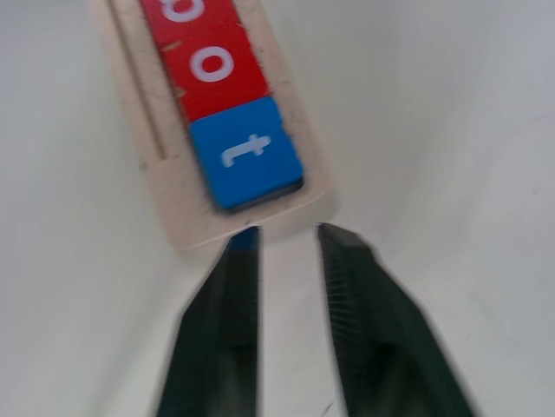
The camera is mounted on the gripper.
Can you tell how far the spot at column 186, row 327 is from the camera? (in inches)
2.6 inches
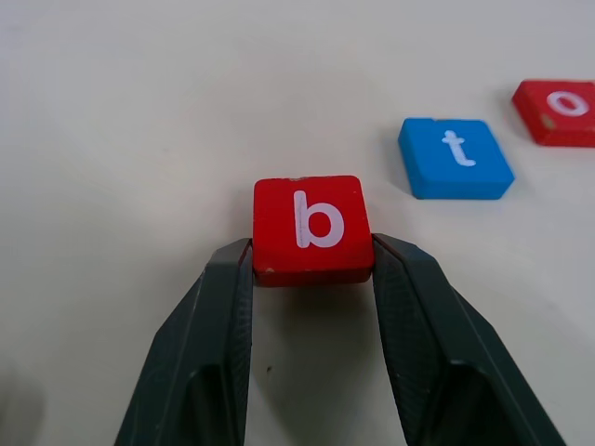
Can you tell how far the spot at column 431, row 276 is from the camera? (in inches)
2.8 inches
